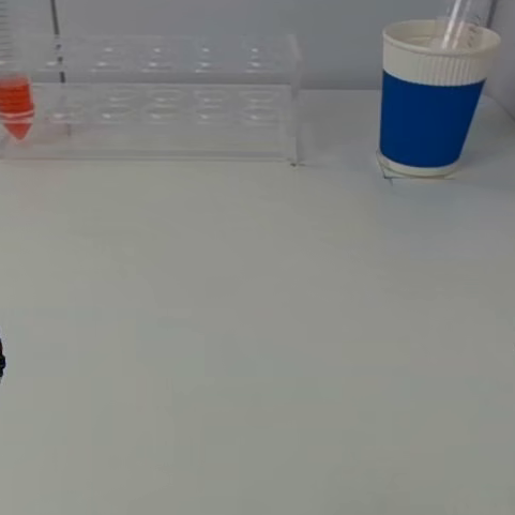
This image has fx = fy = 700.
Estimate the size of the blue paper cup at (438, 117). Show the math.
Physical span ≈ 11.0 cm
Endpoints: (436, 175), (442, 20)
Span in the image = √((442 - 436)² + (175 - 20)²) = 155 px
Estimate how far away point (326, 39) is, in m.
0.64
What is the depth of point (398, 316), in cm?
37.1
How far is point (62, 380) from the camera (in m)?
0.33
